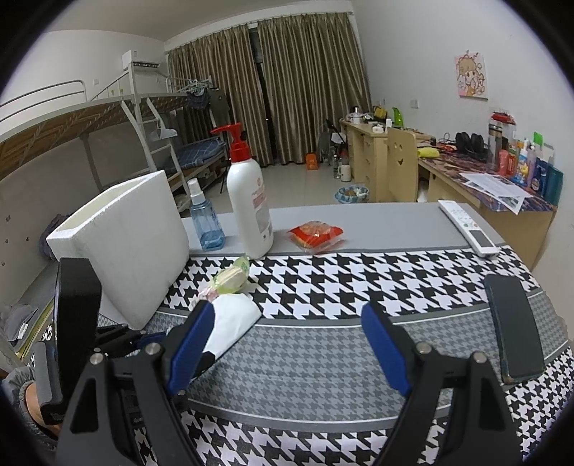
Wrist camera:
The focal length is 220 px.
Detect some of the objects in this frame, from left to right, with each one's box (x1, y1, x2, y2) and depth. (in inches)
1. white foam box: [47, 171, 189, 330], 9.0 in
2. blue spray bottle: [188, 178, 225, 251], 14.5 in
3. green plastic wrapper: [190, 256, 250, 308], 10.0 in
4. white tissue: [204, 294, 262, 359], 9.1 in
5. white pump bottle: [212, 123, 273, 259], 11.0 in
6. red snack packet: [289, 221, 343, 254], 12.9 in
7. wooden chair: [387, 128, 419, 202], 37.2 in
8. white remote control: [438, 200, 500, 257], 11.3 in

